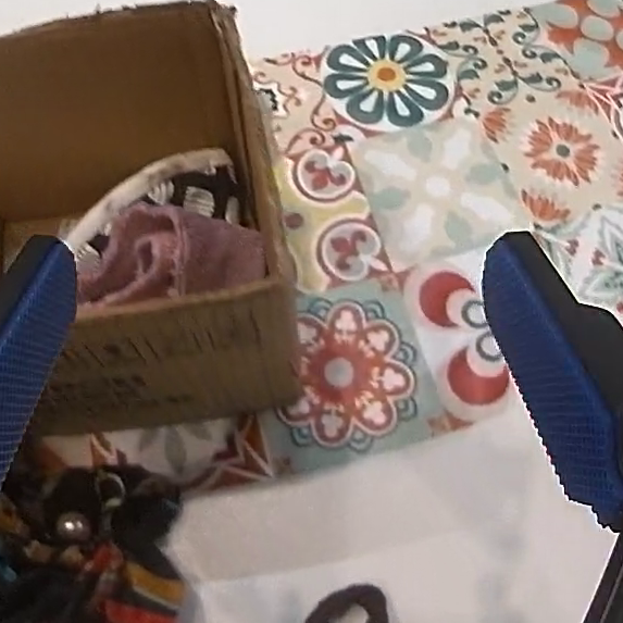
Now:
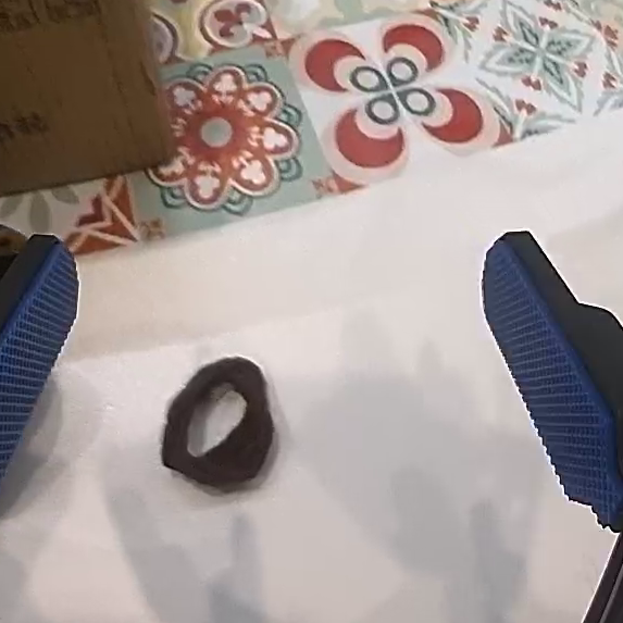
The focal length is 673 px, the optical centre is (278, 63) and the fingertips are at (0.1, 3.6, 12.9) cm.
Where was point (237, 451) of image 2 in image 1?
out of view
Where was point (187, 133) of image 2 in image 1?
[311, 372]
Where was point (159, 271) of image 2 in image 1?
[290, 504]
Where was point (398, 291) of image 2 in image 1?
[502, 516]
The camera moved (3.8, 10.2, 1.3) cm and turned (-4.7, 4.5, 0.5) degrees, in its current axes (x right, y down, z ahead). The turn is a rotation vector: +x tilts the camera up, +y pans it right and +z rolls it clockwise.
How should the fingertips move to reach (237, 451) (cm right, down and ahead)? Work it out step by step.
In image 1: out of view, so can't triangulate
Depth by eye ≈ 22.1 cm
Right of the camera ≈ -1.5 cm
Down from the camera ≈ 14.5 cm
Offset = (right, down, depth) - fingertips = (-1.5, 14.5, 22.1) - (0.1, 3.6, 12.9) = (-1.6, 10.9, 9.2) cm
Between the fingers? no
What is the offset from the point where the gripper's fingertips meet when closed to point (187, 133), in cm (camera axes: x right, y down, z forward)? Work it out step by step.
In image 1: (311, 372)
Lens distortion: too large to triangulate
Depth by eye ≈ 32.9 cm
Right of the camera = (x - centre x) * depth / focal length = (187 - 278) * 32.9 / 673 = -4.4 cm
Down from the camera = (y - centre y) * depth / focal length = (133 - 63) * 32.9 / 673 = 3.4 cm
Offset = (right, down, depth) - fingertips = (-4.4, 3.4, 32.9) - (0.1, 3.6, 12.9) = (-4.5, -0.2, 20.0) cm
Between the fingers? no
